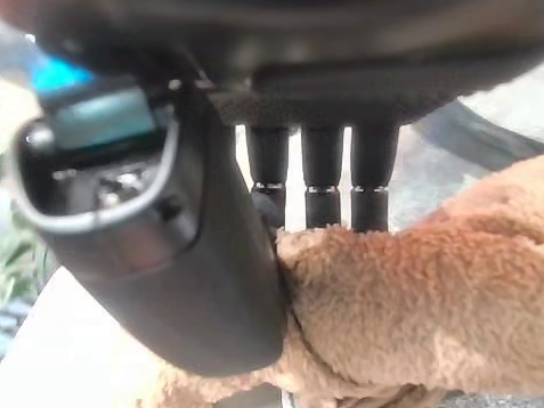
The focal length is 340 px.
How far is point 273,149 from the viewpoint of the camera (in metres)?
0.140

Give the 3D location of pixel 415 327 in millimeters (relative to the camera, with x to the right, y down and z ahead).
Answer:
(32, 28, 75)

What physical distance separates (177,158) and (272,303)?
0.040 m

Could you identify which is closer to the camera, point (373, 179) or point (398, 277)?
point (398, 277)

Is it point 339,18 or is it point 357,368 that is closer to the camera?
point 339,18

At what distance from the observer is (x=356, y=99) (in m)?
0.071

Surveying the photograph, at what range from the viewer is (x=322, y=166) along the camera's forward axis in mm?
137

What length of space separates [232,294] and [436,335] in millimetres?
47

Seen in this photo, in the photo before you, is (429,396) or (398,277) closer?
(398,277)

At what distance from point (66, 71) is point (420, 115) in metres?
0.068

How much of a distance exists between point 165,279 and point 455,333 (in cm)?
6.3

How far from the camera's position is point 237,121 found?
0.084 m

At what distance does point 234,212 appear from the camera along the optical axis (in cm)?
6.8

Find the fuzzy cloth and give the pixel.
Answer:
(463, 290)

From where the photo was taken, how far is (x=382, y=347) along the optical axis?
77 mm

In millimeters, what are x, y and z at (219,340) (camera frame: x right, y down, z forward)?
(-11, 30, 76)

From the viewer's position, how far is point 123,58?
0.179 feet

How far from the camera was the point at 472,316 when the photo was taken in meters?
0.074
